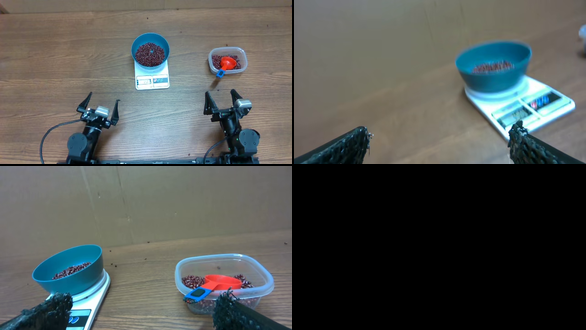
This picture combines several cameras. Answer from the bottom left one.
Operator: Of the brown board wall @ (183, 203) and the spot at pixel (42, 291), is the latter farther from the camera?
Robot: No
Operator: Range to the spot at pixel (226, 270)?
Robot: 32.8 centimetres
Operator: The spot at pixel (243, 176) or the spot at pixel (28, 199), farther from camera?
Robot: The spot at pixel (28, 199)
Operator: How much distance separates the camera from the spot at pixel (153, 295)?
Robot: 35.6 centimetres
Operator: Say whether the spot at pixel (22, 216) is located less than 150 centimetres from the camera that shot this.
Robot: Yes
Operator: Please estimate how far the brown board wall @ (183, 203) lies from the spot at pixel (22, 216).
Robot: 72.4 centimetres
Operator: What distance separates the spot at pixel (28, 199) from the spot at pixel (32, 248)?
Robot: 25.2 centimetres
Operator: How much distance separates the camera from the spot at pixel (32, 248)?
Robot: 75.2 centimetres
